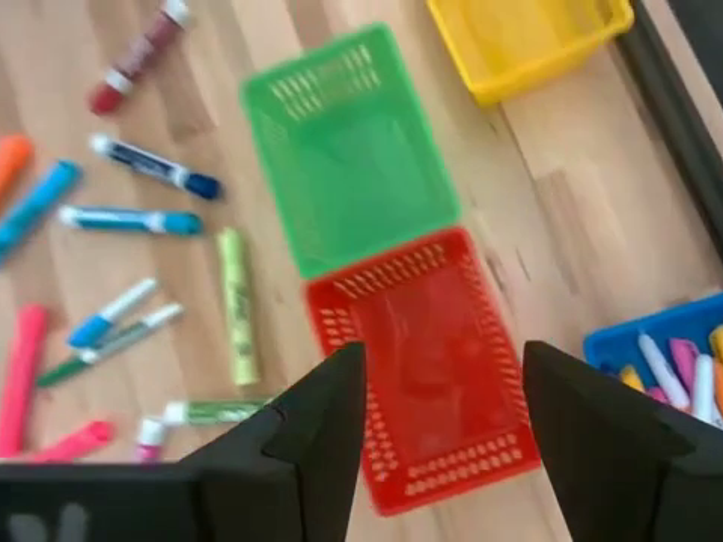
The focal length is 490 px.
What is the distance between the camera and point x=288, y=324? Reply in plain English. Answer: It's 381 mm away.
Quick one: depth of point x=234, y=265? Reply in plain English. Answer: Close to 382 mm.
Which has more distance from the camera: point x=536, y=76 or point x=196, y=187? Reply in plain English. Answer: Point x=196, y=187 is the farther one.
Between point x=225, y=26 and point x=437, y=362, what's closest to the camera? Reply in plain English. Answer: The closer one is point x=437, y=362.
